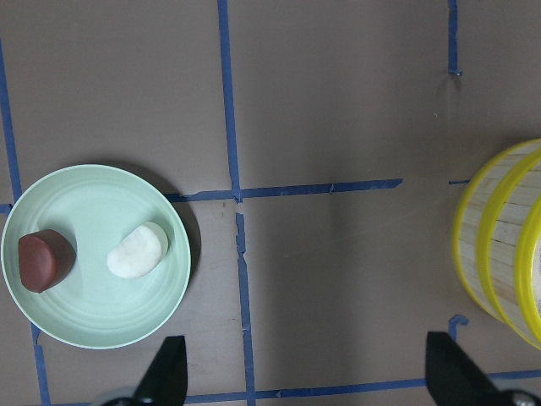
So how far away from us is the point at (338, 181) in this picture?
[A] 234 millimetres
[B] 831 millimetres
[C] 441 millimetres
C
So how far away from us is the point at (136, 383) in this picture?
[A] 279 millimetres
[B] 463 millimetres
B
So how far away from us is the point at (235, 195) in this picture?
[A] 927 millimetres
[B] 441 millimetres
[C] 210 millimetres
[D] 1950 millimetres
B
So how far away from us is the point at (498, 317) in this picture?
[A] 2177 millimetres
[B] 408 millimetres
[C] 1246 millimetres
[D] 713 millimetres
B
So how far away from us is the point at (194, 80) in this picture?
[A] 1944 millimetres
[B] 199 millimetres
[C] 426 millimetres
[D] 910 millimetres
C
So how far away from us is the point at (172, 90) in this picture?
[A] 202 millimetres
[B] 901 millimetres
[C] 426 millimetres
C
